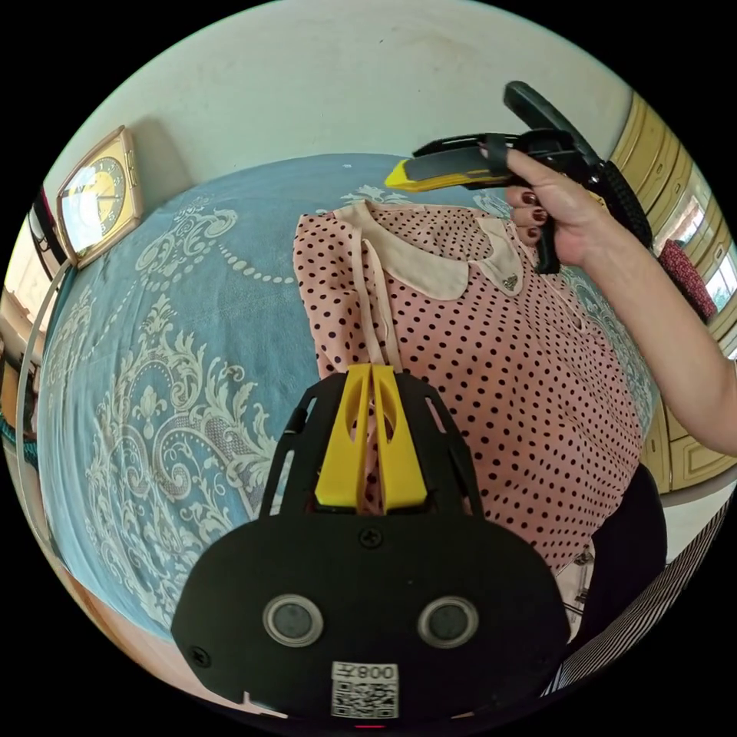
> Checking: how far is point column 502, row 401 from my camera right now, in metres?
approximately 0.248 m
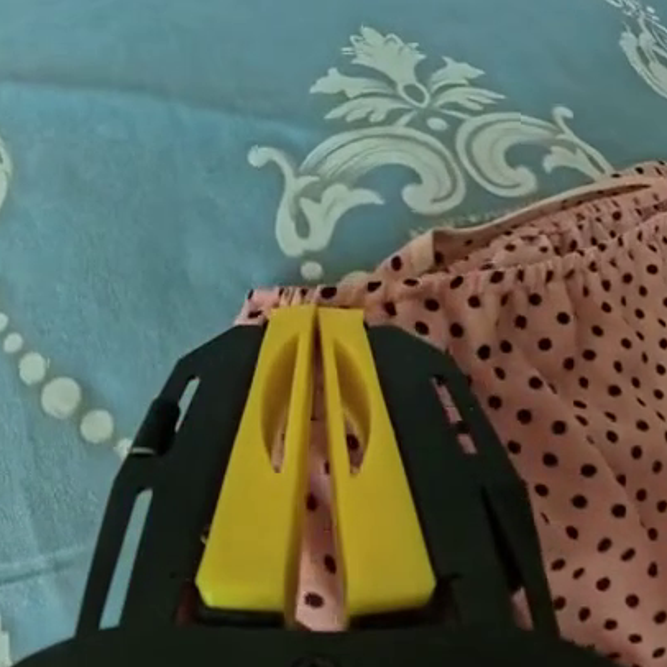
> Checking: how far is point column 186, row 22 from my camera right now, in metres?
approximately 0.366 m
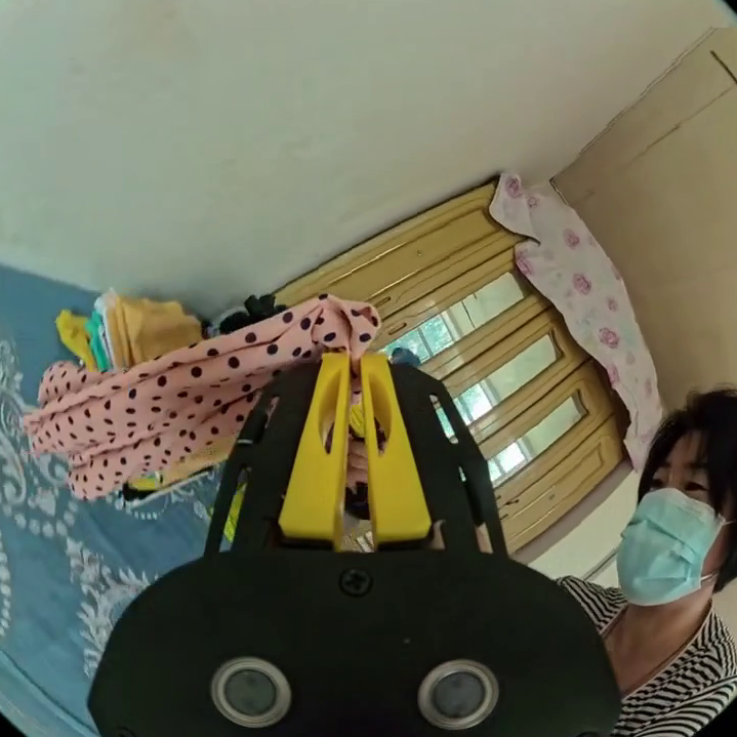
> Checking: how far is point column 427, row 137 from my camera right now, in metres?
approximately 1.014 m
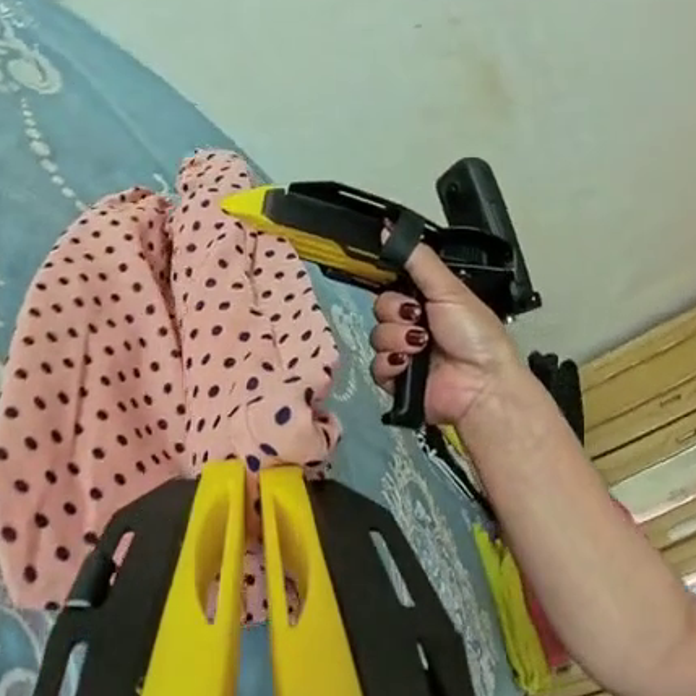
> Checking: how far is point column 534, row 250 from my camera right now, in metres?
approximately 1.658 m
